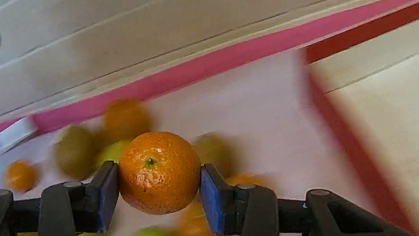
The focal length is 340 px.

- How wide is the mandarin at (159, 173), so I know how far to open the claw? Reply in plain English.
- roughly 32 millimeters
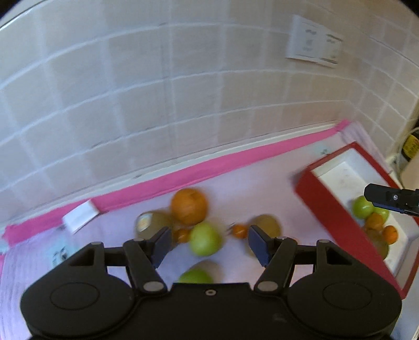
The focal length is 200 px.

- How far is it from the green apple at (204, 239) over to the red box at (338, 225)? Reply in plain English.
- Just about 220 millimeters.
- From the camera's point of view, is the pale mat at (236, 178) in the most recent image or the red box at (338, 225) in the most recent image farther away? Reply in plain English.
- the pale mat
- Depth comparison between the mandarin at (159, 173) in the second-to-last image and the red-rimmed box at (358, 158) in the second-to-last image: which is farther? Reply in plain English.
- I'd go with the red-rimmed box.
